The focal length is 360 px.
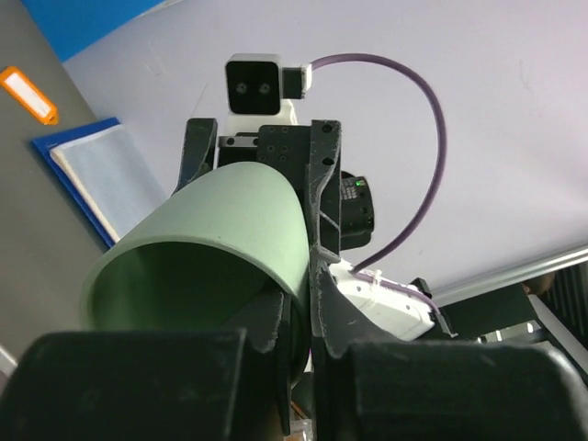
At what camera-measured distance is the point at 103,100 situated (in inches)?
26.93

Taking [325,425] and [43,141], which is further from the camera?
[43,141]

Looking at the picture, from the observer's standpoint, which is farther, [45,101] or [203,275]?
[45,101]

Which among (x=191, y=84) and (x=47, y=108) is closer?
(x=47, y=108)

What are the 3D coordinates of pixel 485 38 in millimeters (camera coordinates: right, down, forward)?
(327, -320, 620)

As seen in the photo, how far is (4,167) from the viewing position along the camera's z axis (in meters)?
0.432

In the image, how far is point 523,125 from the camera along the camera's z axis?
26.81 inches

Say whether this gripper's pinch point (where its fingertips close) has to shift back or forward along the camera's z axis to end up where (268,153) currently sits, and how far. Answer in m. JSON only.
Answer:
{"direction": "forward", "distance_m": 0.107}

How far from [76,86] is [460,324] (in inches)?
37.67

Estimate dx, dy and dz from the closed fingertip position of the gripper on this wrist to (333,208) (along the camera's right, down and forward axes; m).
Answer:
(0.023, -0.028, 0.093)

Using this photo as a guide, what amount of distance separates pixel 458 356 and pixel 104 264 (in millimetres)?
104

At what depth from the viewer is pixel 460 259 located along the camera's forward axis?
2.657 feet

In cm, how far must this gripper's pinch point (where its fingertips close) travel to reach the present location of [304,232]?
1.4

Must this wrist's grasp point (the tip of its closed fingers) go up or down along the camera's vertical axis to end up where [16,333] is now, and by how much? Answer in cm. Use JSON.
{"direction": "down", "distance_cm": 10.0}

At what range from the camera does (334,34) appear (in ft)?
2.053

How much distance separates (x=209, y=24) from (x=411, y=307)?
1.868 feet

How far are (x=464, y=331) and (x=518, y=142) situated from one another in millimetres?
460

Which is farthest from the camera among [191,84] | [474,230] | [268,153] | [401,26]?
[474,230]

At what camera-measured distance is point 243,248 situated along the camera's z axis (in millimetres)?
100

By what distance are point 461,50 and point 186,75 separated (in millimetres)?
499

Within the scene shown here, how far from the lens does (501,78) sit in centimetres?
64.7

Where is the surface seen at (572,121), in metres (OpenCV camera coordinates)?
(0.521, -0.189, 0.675)

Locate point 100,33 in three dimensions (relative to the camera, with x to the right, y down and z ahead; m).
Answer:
(-0.335, -0.317, 0.600)

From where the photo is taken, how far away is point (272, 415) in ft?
0.196

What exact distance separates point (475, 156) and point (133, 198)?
658mm

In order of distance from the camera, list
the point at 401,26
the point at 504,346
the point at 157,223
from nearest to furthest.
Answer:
the point at 504,346 < the point at 157,223 < the point at 401,26

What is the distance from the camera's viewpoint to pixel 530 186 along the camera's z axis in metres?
0.733
